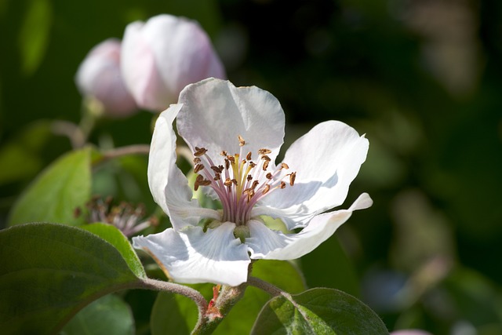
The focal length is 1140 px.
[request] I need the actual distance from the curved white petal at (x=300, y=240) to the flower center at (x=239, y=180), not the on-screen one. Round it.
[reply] about 4 centimetres
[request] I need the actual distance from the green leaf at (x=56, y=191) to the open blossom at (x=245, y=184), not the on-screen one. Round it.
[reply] about 4 centimetres
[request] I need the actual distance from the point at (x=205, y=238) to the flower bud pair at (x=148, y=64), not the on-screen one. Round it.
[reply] about 5 centimetres
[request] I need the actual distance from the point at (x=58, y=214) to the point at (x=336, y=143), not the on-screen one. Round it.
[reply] about 6 centimetres
